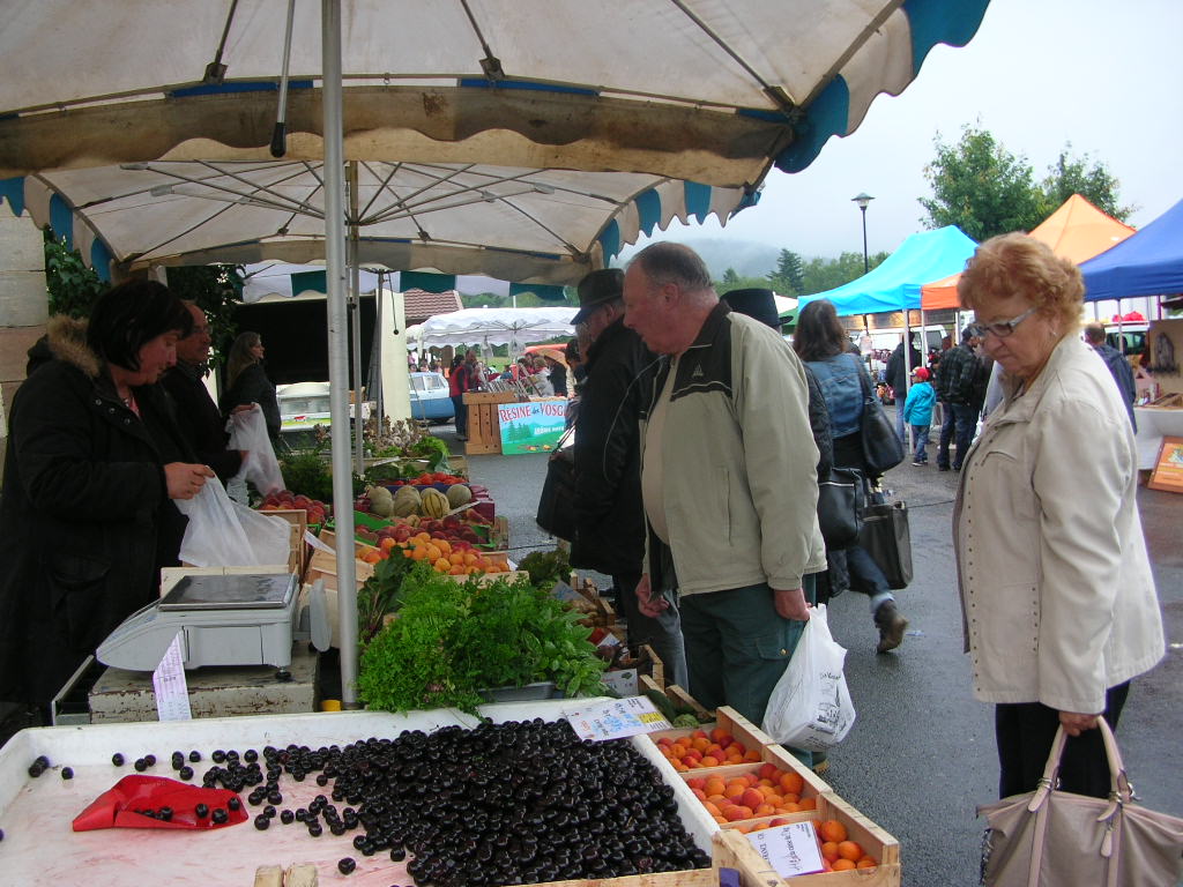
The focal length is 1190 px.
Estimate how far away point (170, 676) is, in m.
2.562
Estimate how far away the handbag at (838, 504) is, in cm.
520.0
